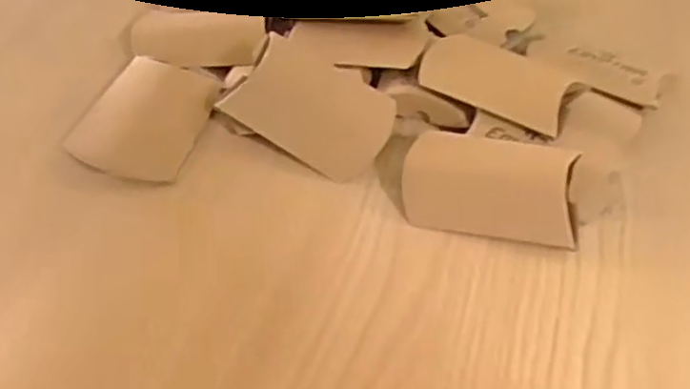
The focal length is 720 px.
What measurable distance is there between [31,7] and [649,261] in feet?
1.30

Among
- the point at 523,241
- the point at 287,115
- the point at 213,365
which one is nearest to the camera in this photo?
the point at 213,365

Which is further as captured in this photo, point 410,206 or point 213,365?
point 410,206

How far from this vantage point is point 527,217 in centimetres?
35.8

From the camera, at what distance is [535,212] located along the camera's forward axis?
0.36 m

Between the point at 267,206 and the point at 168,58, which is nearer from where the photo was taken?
the point at 267,206

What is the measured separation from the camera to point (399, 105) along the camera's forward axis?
0.40 m

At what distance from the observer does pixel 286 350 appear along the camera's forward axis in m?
0.31

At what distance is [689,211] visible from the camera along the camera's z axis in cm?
38.1

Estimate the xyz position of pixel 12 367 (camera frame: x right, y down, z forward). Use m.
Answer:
(-0.137, 0.071, 0.298)

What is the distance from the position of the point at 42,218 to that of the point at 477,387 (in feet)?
0.71

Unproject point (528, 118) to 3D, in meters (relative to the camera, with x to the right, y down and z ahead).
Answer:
(0.099, -0.041, 0.390)

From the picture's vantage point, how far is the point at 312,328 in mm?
315

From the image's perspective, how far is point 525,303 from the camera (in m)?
0.33

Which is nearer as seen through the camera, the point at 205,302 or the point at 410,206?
the point at 205,302

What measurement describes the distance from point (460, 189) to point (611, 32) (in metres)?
0.19

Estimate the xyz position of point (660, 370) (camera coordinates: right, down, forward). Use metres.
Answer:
(0.136, 0.076, 0.313)

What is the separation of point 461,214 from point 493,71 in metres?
0.10

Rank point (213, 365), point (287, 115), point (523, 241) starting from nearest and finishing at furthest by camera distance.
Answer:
point (213, 365) → point (523, 241) → point (287, 115)

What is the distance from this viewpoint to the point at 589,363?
313 millimetres

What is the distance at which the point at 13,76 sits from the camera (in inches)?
16.37

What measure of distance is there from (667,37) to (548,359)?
28.2cm

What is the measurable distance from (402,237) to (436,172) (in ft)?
0.14
